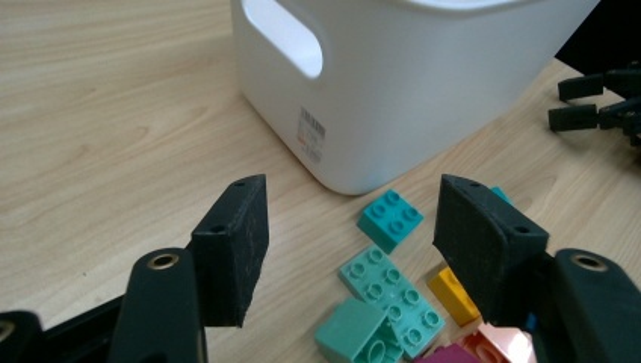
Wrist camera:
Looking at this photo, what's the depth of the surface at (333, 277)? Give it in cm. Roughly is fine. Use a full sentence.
The surface at (333, 277) sits 21 centimeters from the camera.
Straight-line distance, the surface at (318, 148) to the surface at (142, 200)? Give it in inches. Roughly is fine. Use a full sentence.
The distance of the surface at (318, 148) from the surface at (142, 200) is about 5 inches.
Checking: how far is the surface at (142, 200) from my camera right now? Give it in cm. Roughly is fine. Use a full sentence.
The distance between the lens and the surface at (142, 200) is 22 centimeters.
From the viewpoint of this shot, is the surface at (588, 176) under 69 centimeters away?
Yes
